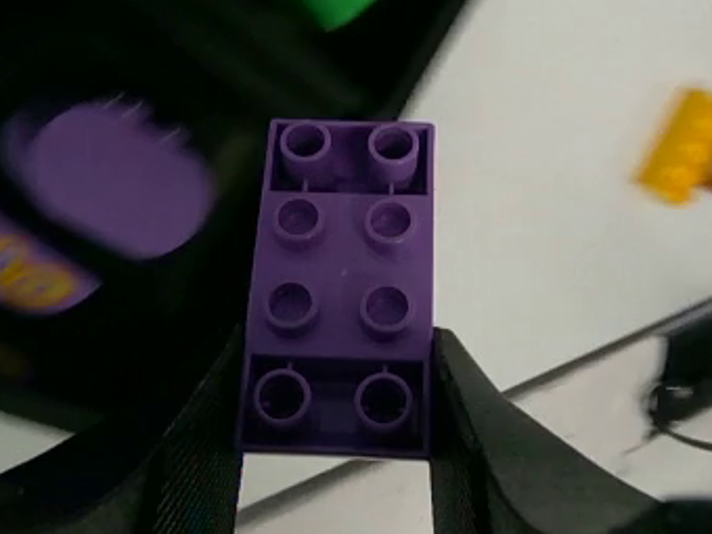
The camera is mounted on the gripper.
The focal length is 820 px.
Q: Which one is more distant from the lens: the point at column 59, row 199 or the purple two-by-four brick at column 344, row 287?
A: The point at column 59, row 199
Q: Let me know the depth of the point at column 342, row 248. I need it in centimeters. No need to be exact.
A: 14 cm
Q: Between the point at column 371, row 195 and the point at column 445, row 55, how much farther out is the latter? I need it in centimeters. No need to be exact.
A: 21 cm
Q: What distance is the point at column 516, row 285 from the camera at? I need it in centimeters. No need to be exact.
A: 45 cm
